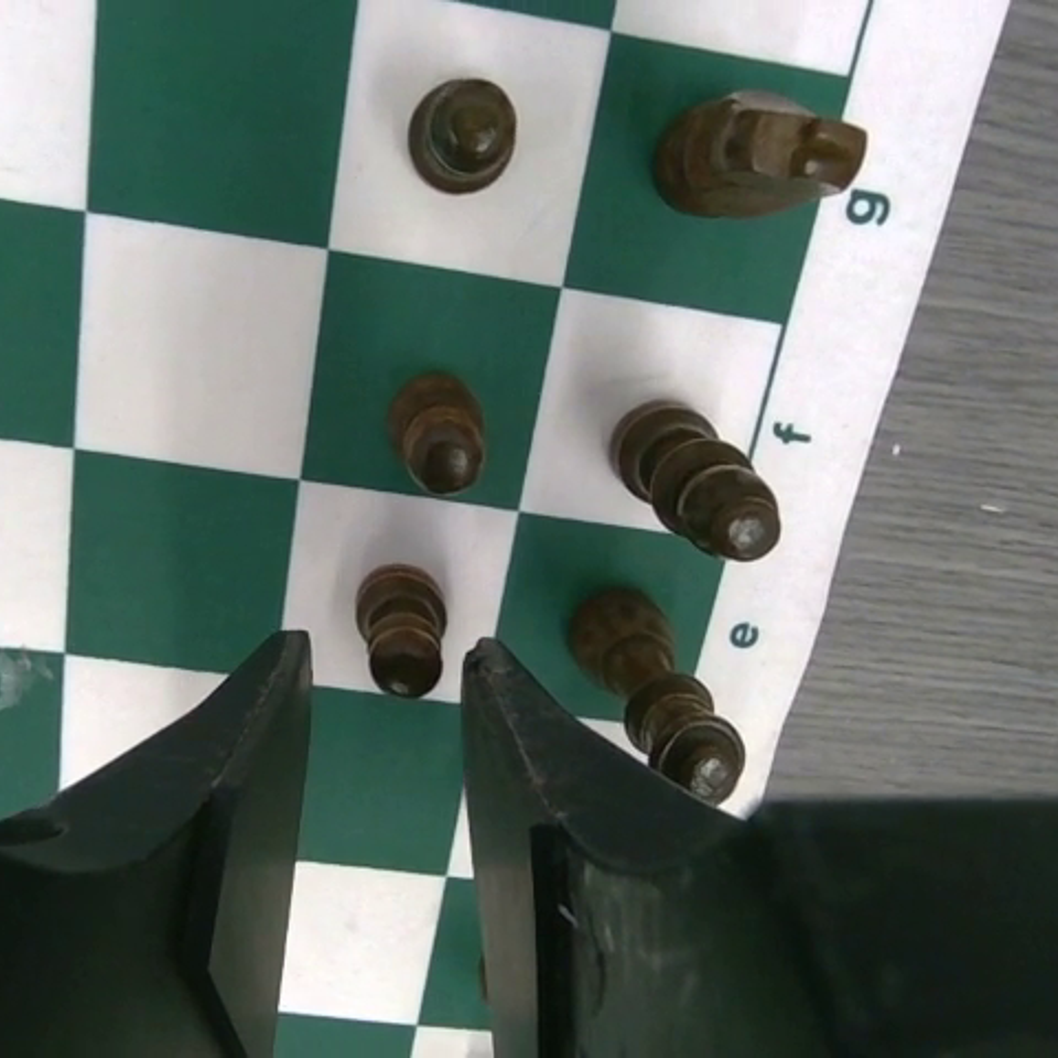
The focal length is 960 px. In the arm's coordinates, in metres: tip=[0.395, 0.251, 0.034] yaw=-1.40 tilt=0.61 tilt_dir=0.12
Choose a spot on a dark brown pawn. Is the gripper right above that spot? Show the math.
Dark brown pawn: at (400, 596)
Spot straight below the gripper: (379, 655)
Gap right in the picture ≈ 0.003 m
Gap up in the picture ≈ 0.008 m
Picture right, in the arm's axes = (cos(yaw), sin(yaw)) = (cos(-1.40), sin(-1.40)) = (0.170, -0.985)
Picture up, in the arm's axes = (-sin(yaw), cos(yaw)) = (0.985, 0.170)
Move = gap right * picture right + gap up * picture up = 0.003 * (0.170, -0.985) + 0.008 * (0.985, 0.170) = (0.008, -0.002) m
Goal = tip + move = (0.395, 0.251) + (0.008, -0.002) = (0.403, 0.249) m
Length of the move = sqrt(0.008^2 + (-0.002)^2) = 0.008 m
Lined up (within 0.02 m)? 0.008 < 0.02, so yes
